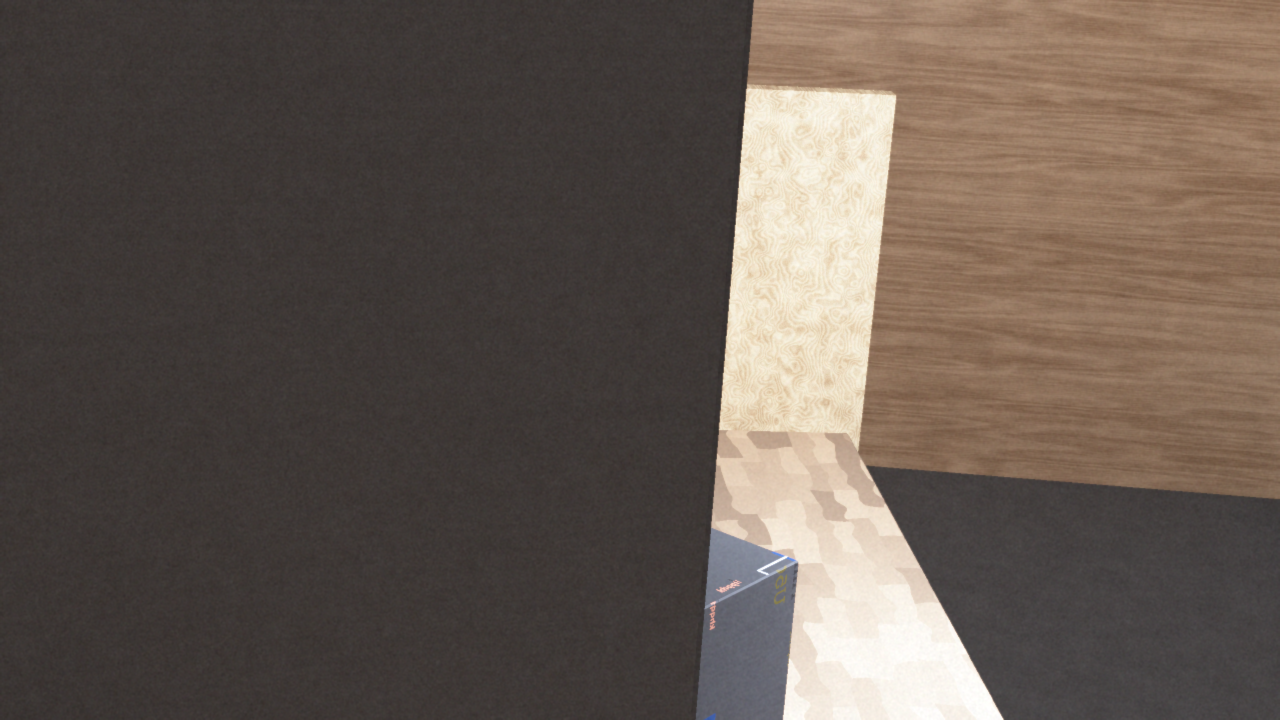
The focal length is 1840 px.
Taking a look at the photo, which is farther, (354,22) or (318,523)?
(318,523)

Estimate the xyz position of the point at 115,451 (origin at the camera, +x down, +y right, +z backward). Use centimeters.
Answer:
(2.9, -16.5, -58.1)

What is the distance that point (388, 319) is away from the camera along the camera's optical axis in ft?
1.95

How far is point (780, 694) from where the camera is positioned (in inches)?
34.95

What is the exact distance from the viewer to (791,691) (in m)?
1.19

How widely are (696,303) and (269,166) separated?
0.495ft

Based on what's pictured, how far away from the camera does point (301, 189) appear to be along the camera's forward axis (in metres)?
0.57

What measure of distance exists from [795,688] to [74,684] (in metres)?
0.67

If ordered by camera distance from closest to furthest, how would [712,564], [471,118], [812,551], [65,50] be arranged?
1. [65,50]
2. [471,118]
3. [712,564]
4. [812,551]

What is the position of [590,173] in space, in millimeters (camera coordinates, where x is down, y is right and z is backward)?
(-61, -16, -599)

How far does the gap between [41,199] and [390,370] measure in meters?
0.12

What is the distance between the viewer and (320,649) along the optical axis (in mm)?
625

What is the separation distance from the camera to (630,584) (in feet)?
2.14

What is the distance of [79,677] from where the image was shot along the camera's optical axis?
0.60 meters

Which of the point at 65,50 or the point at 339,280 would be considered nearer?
the point at 65,50

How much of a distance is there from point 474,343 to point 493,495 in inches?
2.18

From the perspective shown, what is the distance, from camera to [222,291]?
57.5cm

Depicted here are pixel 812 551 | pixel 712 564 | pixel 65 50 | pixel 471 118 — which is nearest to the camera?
pixel 65 50

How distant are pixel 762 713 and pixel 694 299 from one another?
1.046 feet

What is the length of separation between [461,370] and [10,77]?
0.548 feet

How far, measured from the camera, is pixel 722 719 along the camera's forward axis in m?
0.85

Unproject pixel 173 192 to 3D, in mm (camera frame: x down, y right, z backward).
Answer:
(-51, -142, -560)

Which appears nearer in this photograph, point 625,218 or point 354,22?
point 354,22
